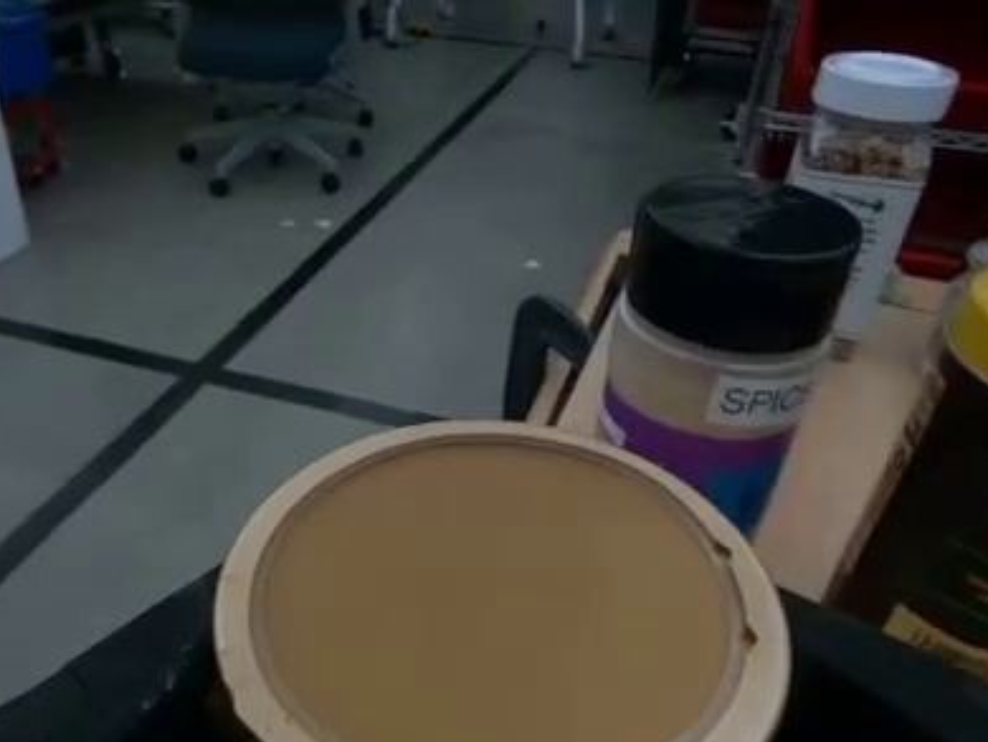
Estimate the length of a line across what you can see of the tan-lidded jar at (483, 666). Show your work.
Actual size: about 5.4 cm
Opposite edges: (219, 666), (789, 666)
Size in pixels = 789 - 219 = 570 px
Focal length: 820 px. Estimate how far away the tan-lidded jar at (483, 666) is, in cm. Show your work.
Distance = focal length * actual size / size in pixels = 820 * 5.4 / 570 = 7.8 cm
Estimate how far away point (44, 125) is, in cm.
291.9
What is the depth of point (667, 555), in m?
0.090
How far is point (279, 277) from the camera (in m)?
2.376
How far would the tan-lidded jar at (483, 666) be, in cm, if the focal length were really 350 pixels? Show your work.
Distance = focal length * actual size / size in pixels = 350 * 5.4 / 570 = 3.3 cm
